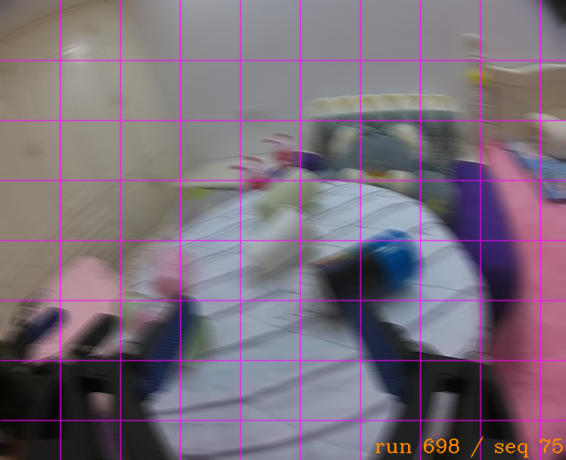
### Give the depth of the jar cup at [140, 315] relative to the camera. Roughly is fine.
10 inches.

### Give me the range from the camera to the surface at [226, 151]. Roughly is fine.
Roughly 69 inches.

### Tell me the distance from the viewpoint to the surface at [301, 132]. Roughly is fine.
About 52 inches.

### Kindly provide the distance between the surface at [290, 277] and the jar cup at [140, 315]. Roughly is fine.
roughly 8 inches

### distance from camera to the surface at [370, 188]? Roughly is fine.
That's 18 inches.

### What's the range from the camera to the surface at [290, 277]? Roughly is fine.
About 13 inches from the camera.

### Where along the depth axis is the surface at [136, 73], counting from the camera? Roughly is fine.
I'd say 57 inches.

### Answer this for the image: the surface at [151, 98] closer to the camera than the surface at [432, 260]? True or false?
false

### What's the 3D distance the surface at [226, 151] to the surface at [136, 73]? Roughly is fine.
Best guess: 45 inches.

